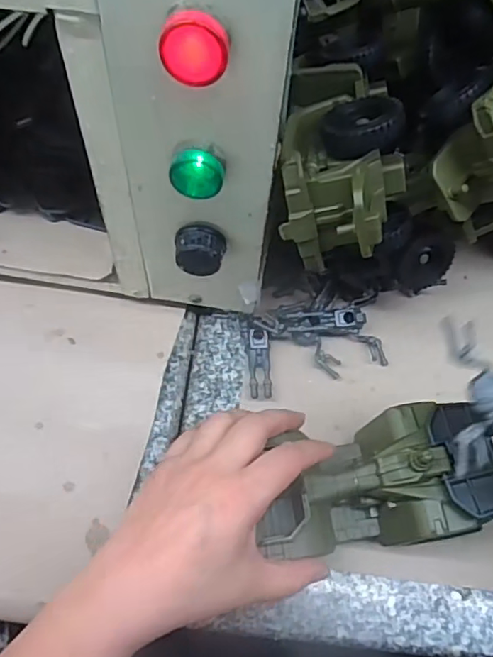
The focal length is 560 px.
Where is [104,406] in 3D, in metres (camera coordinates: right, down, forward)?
(-0.102, 0.057, 0.403)

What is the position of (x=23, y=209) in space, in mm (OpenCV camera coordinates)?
(-172, -91, 445)

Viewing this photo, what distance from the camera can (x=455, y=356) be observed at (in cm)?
26.9

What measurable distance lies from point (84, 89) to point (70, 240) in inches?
7.08

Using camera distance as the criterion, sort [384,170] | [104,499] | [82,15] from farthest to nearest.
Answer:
[104,499], [384,170], [82,15]

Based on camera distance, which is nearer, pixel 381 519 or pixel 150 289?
pixel 381 519

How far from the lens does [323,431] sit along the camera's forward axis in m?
0.403

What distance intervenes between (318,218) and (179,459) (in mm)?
154

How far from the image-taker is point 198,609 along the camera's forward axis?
262 millimetres

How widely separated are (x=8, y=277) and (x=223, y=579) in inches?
11.16

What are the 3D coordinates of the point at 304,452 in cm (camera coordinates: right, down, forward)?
(3.1, 6.7, 29.5)

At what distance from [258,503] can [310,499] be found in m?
0.049

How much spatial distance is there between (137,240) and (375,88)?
0.673 feet

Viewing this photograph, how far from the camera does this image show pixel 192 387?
418 mm

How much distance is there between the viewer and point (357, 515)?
349mm

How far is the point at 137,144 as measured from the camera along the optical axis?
300mm

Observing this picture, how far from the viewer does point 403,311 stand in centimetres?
44.4

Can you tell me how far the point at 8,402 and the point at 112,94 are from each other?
23.4cm

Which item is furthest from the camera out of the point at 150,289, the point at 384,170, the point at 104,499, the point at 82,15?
the point at 150,289

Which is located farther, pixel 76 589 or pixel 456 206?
pixel 456 206

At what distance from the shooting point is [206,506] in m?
0.268

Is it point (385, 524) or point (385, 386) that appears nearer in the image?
point (385, 524)

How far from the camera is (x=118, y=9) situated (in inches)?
9.39
